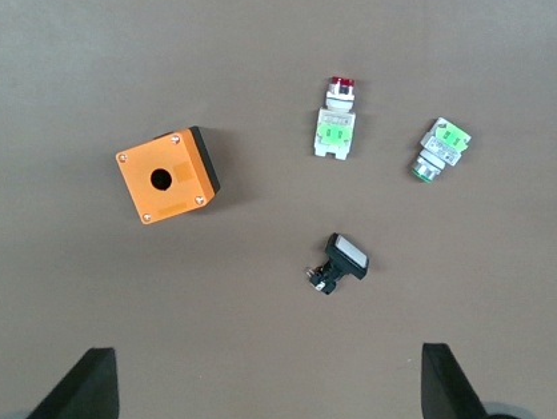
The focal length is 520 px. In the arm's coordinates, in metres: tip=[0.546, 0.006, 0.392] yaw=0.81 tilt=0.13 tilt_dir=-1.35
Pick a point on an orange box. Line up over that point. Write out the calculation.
Orange box: pixel (169, 172)
Where the gripper would land: (321, 150)
Offset right in the image ≈ -0.148 m
Offset up in the image ≈ -0.014 m
Image right, in the arm's axes = (cos(yaw), sin(yaw)) = (cos(0.81), sin(0.81)) = (0.689, 0.724)
Image up, in the arm's axes = (-sin(yaw), cos(yaw)) = (-0.724, 0.689)
Move = offset right × image right + offset up × image up = -0.148 × (0.689, 0.724) + (-0.014) × (-0.724, 0.689) = (-0.092, -0.117) m
Goal = tip + move = (0.546, 0.006) + (-0.092, -0.117) = (0.454, -0.111) m
Length of the move = √((-0.092)² + (-0.117)²) = 0.149 m
Lined up to begin with (within 0.02 m)? 0.149 ≥ 0.02, so no
